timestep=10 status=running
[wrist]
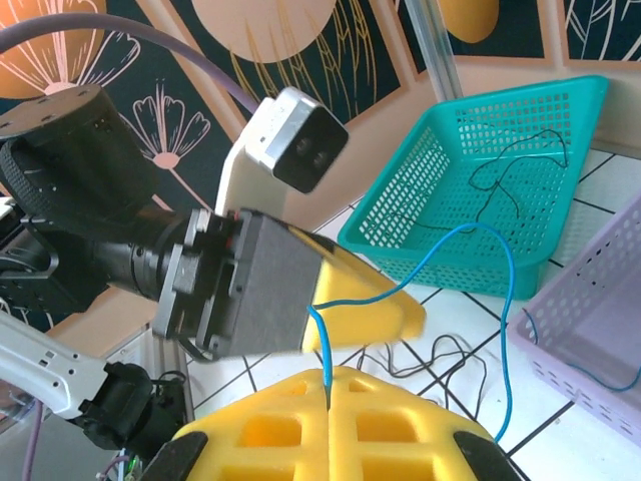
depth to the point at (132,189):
204 mm.
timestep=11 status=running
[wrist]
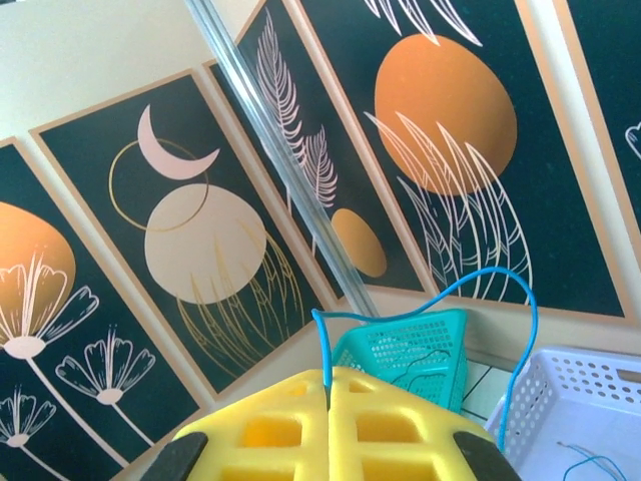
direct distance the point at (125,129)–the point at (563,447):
876 mm.
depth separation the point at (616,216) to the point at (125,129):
337 mm.
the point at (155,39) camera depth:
790 mm.
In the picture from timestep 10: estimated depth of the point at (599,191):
515 mm.
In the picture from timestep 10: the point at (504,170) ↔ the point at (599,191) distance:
142 mm.
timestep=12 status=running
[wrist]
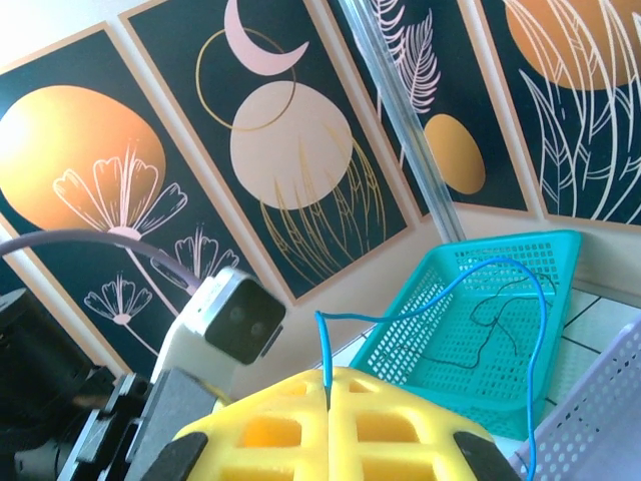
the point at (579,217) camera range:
610 mm.
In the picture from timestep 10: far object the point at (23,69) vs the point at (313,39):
The point at (313,39).
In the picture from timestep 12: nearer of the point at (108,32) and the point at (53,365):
The point at (53,365).
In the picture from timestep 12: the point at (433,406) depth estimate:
71 mm.
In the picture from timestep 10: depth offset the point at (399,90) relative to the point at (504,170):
182 mm.
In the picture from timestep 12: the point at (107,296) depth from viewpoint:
734 mm.
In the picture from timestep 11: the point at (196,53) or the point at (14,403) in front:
The point at (14,403).
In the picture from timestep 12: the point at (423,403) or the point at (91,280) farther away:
The point at (91,280).
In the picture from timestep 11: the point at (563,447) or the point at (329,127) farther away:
The point at (329,127).
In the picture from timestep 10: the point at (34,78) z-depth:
579 mm.
